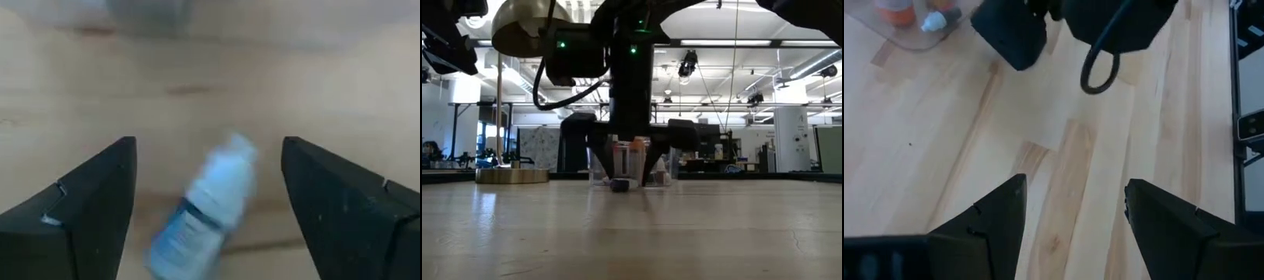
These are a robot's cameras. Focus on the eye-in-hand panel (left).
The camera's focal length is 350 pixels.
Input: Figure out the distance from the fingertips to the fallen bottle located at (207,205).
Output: 1.7 cm
